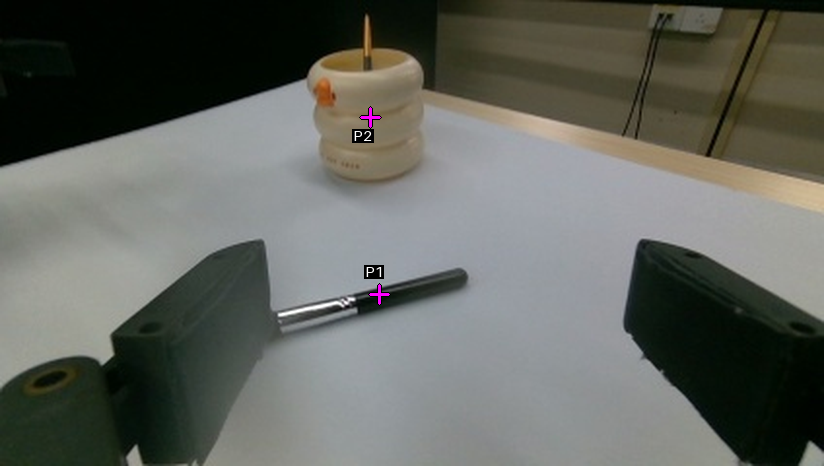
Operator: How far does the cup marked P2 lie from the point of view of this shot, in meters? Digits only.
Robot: 0.353
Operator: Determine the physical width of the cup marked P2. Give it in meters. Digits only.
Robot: 0.096
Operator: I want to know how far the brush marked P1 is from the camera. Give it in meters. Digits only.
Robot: 0.258
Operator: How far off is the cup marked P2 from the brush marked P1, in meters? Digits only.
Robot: 0.165
